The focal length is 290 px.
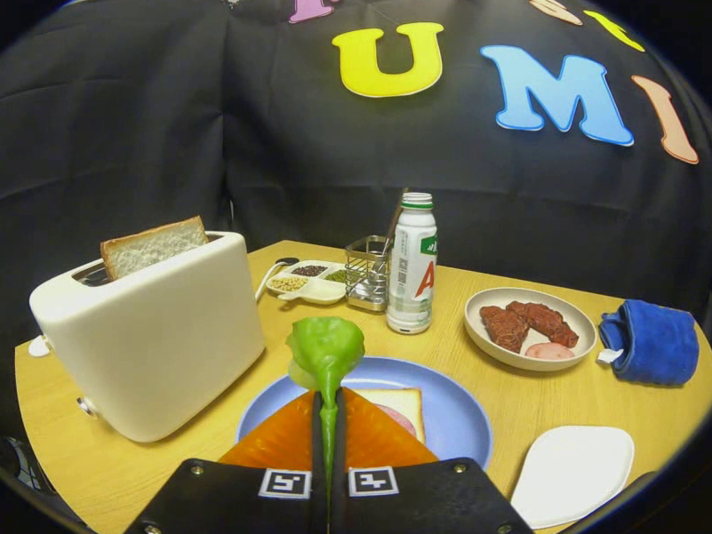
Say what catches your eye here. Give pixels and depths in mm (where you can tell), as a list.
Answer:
- blue plate (456, 414): 219 mm
- blue cloth (648, 343)
- wire holder (369, 274)
- cream toaster (153, 338): 167 mm
- wooden table (106, 462)
- leafy greens (326, 347)

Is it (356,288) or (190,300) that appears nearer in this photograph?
(190,300)

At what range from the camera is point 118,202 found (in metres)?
0.558

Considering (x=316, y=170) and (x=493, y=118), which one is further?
(x=316, y=170)

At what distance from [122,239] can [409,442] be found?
0.238 meters

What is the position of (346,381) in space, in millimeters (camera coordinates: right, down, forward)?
(-8, 136, 274)

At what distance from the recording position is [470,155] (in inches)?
21.70

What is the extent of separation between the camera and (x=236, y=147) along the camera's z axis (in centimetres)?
79.4

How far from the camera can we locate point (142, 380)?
157 mm

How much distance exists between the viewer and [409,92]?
549 mm

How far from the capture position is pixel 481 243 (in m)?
0.606

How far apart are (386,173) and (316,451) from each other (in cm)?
66.0

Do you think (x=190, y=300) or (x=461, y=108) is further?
(x=461, y=108)

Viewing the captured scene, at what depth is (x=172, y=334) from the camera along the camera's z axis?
185mm

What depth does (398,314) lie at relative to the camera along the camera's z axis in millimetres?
376

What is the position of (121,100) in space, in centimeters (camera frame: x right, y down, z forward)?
(-64.4, -55.7, 44.6)

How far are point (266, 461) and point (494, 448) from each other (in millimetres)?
223

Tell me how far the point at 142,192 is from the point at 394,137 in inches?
27.52
